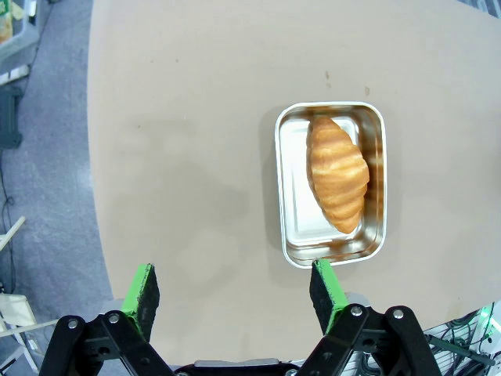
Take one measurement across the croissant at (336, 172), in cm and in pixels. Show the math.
True span ~ 13.5 cm
Edge pixels: (311, 122), (360, 219)
Span in pixels = sqrt((360 - 311)**2 + (219 - 122)**2) = 109 px
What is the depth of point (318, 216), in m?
0.363
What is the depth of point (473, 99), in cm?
33.2
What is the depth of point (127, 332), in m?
0.084
